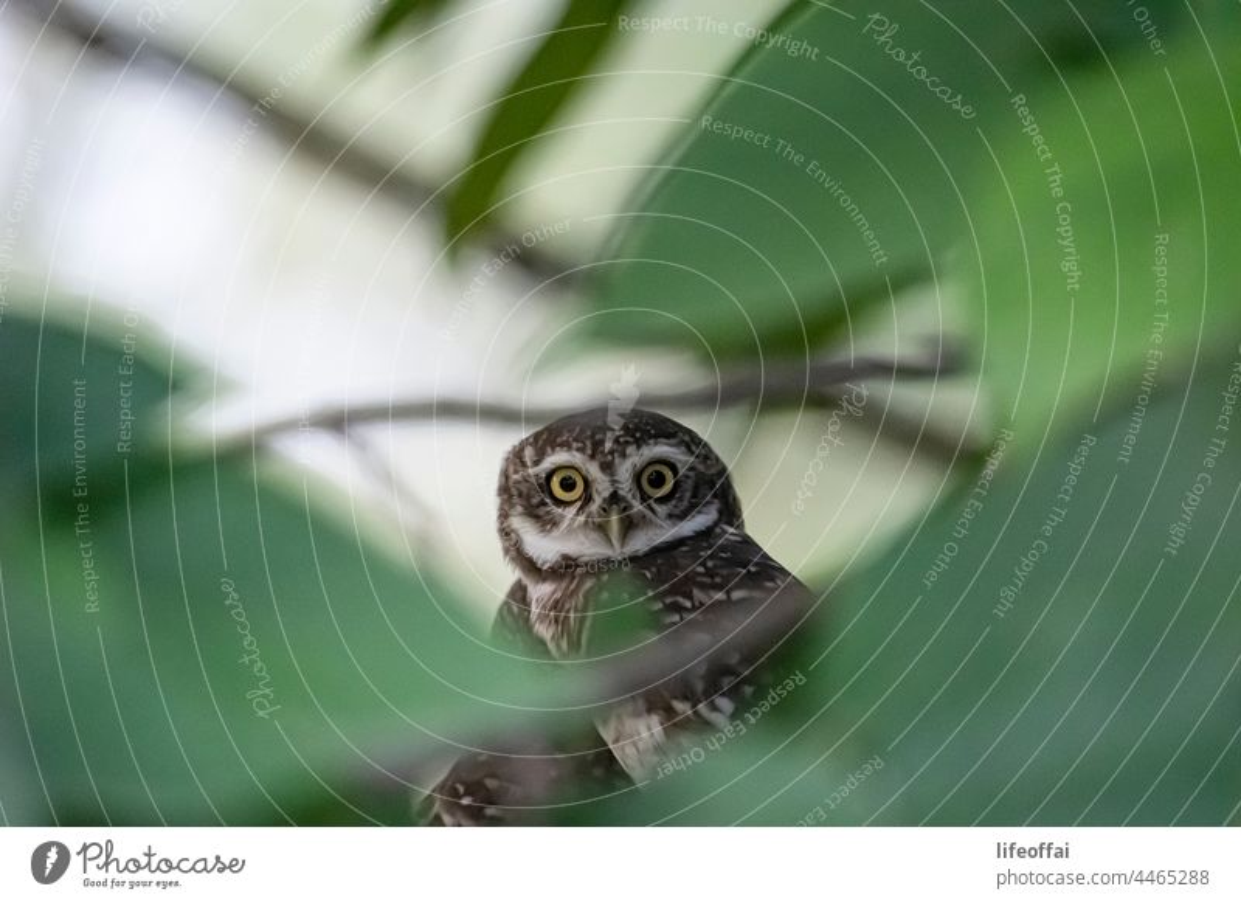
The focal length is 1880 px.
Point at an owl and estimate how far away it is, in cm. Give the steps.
Position in the image: (633, 576)
Edges: (543, 818), (677, 424)
Span in pixels = sqrt((677 - 543)^2 + (818 - 424)^2) = 416 px
Real span ≈ 12.5 cm
Distance = focal length * real span / span in pixels = 1880 * 12.5 / 416 = 56.5 cm
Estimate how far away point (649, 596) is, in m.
0.57
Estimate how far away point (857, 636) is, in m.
0.57
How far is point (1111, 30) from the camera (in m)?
0.57
